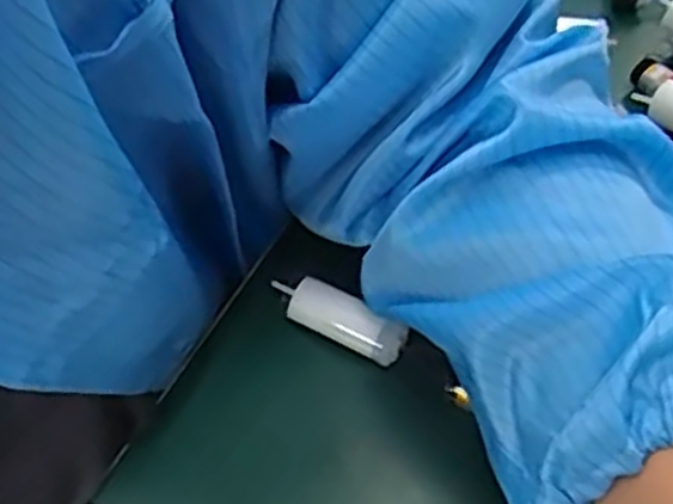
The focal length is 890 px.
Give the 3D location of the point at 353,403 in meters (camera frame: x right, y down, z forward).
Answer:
(0.007, 0.062, 0.360)

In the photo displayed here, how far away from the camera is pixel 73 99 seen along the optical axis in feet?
0.715

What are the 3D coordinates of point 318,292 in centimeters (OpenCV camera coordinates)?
(-0.7, 1.7, 37.1)

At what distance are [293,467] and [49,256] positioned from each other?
144mm

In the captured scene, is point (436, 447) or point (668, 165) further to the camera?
point (436, 447)

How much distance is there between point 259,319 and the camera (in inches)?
14.84

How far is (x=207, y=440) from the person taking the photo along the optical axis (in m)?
0.358

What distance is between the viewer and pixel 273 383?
0.366 meters

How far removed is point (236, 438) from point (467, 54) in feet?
0.575

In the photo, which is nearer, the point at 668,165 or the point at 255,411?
the point at 668,165

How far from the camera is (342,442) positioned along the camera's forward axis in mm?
353

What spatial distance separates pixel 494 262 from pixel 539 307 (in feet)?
0.089

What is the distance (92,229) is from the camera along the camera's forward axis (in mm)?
252

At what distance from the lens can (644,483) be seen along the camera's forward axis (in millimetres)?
232

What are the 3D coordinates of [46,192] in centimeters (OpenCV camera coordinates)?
(-7.6, -1.5, 23.5)

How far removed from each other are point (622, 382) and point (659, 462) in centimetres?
2.4

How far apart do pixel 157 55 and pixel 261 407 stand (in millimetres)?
169

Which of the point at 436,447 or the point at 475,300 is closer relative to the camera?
the point at 475,300

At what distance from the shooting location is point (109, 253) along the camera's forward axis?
262 millimetres

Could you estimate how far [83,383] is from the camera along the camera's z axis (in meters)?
0.299

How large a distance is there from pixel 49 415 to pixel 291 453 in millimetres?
96
